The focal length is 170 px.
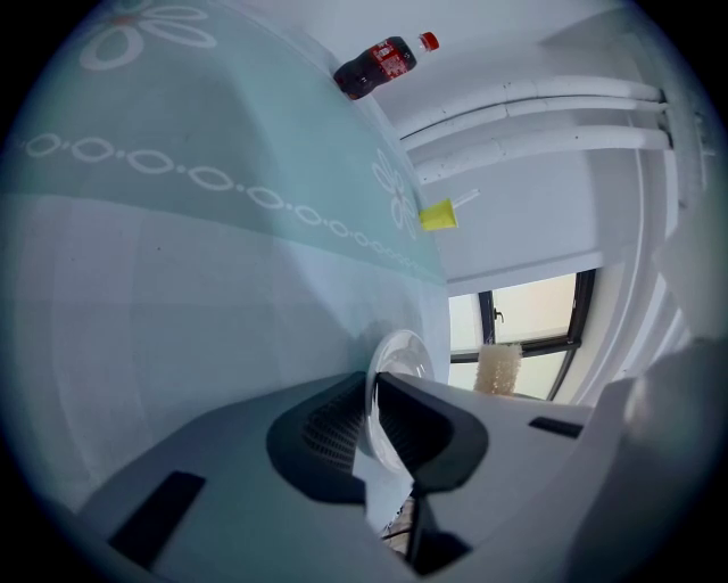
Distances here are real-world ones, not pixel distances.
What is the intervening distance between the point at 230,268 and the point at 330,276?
0.056m

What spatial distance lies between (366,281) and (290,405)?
0.099 metres

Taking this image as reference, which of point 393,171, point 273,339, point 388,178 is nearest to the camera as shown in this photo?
point 273,339

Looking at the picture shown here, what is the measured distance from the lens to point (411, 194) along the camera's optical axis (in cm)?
34.1

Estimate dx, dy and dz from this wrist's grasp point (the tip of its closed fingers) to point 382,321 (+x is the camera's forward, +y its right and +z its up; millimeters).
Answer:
(37, 7, 28)

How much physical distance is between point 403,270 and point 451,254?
73.7 cm

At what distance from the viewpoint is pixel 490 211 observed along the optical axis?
0.620 metres

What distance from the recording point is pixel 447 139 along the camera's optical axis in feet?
1.386

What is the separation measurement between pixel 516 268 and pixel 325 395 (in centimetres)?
101.5

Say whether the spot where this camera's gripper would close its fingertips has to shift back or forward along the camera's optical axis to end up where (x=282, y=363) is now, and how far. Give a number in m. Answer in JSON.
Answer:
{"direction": "back", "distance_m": 0.042}

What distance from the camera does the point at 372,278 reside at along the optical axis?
0.472 ft

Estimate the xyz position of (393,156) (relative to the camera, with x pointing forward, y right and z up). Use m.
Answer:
(0.286, 0.055, 0.267)

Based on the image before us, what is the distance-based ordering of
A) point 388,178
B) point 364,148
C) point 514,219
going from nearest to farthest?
point 364,148
point 388,178
point 514,219

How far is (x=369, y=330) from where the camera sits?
0.417 ft

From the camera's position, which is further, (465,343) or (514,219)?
(465,343)

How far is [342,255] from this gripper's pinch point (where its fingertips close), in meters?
0.082

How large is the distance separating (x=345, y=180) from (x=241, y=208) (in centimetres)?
10.0

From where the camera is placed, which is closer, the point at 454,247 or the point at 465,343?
the point at 454,247

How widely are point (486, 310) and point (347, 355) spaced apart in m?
1.415

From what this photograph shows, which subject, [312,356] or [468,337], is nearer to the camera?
[312,356]

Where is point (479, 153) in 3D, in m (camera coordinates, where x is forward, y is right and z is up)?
(0.391, 0.357, 0.434)

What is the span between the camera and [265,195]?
71mm

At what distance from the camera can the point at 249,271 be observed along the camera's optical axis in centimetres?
6.3

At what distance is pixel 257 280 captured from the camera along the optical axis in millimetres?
65

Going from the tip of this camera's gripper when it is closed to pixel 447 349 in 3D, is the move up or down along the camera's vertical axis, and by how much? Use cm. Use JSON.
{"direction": "down", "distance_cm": 9.0}

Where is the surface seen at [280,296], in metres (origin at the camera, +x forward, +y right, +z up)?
(0.073, -0.038, -0.002)

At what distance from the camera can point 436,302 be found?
0.349 meters
